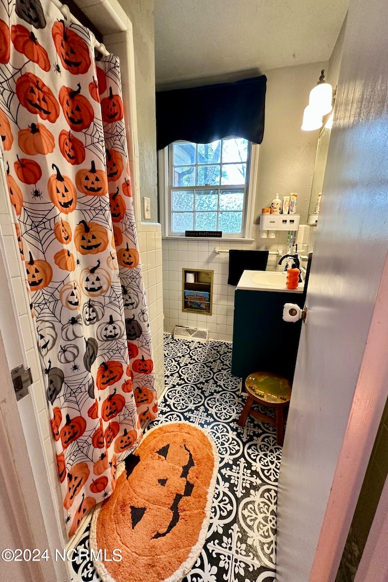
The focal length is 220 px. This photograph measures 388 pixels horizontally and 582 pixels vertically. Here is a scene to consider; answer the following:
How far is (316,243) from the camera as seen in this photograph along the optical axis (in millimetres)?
767

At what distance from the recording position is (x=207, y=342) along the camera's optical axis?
8.23 feet

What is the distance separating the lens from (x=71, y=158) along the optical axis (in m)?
0.84

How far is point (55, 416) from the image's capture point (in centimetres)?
79

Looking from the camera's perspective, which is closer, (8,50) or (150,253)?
(8,50)

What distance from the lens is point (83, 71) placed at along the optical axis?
804mm

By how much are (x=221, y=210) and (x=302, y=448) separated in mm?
2121

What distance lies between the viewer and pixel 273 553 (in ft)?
2.93

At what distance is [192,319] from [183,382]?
87cm

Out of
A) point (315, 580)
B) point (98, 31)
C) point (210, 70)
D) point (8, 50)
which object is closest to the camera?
point (315, 580)

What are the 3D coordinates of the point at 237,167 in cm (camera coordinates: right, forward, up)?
(43, 216, 122)

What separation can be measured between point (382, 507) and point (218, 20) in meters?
2.32

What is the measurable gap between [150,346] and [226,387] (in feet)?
2.93

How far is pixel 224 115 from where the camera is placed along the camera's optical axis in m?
1.96

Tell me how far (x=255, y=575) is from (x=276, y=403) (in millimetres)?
654

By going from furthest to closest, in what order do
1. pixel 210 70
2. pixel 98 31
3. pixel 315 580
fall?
pixel 210 70, pixel 98 31, pixel 315 580

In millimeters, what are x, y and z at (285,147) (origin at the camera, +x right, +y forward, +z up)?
(813, 1955, 1283)

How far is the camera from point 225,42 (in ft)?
5.18

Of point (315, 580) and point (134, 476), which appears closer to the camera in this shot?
point (315, 580)

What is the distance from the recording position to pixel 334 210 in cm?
53

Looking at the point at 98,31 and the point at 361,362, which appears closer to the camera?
the point at 361,362

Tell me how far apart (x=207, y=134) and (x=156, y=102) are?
62 cm

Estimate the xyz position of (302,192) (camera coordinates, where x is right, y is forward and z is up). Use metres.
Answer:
(0.99, 2.00, 0.90)
